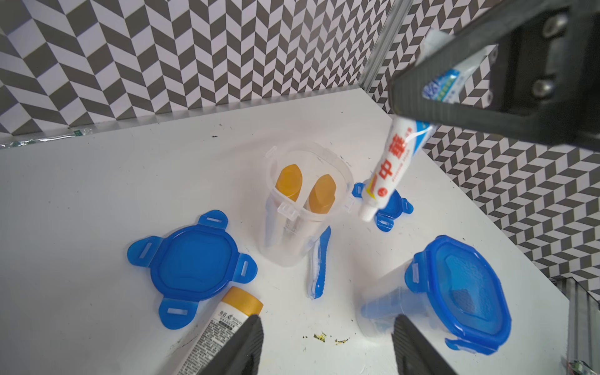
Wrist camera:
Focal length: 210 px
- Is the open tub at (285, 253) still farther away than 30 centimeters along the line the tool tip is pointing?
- No.
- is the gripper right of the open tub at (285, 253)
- Yes.
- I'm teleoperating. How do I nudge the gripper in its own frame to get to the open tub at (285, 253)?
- 3.9 centimeters to the left / 7.7 centimeters down / 13.4 centimeters forward.
